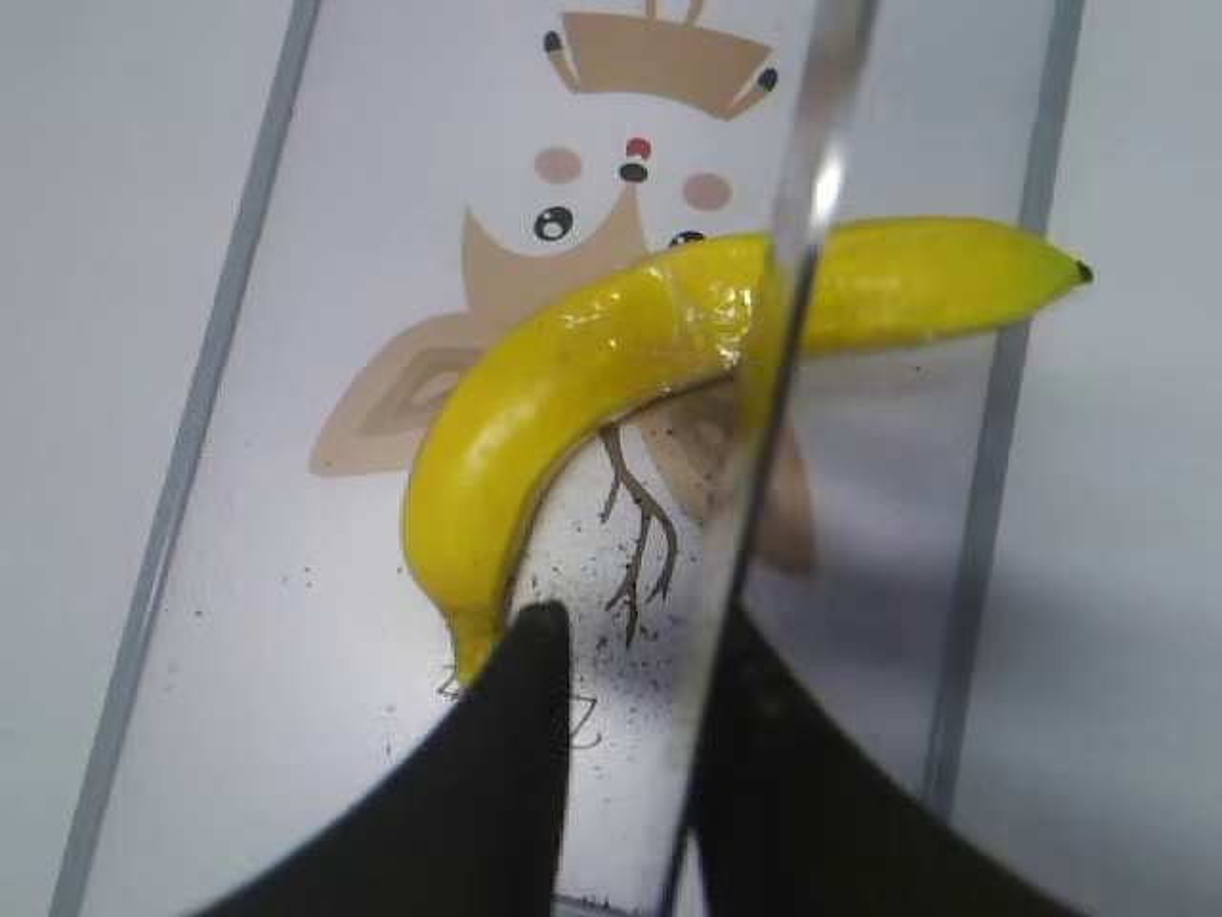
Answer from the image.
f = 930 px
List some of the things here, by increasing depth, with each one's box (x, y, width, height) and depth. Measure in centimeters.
- yellow banana: [403, 218, 687, 466], 22.2 cm
- white deer print mat: [84, 0, 968, 917], 26.5 cm

